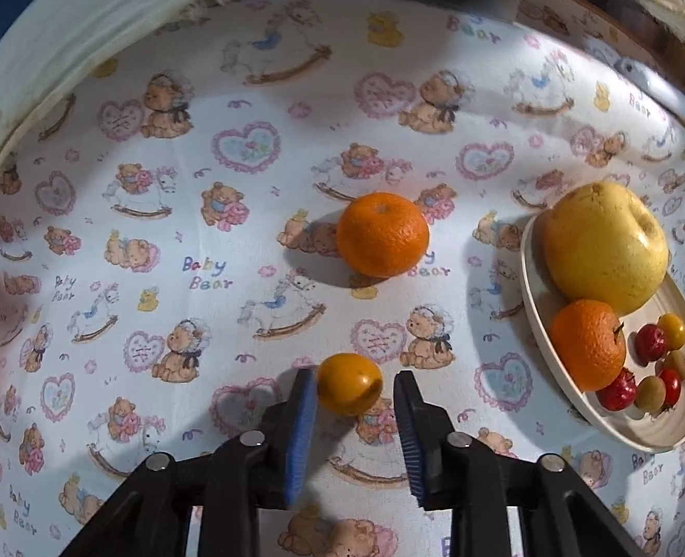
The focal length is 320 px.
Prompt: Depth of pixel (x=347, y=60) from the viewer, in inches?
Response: 4.6 inches or so.

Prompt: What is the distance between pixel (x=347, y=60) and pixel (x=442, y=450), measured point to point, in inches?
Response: Looks like 5.9 inches.

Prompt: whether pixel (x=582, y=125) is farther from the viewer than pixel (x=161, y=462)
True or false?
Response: True

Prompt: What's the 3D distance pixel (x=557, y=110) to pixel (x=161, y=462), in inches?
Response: About 8.9 inches.

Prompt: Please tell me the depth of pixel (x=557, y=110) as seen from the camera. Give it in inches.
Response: It's about 5.0 inches away.

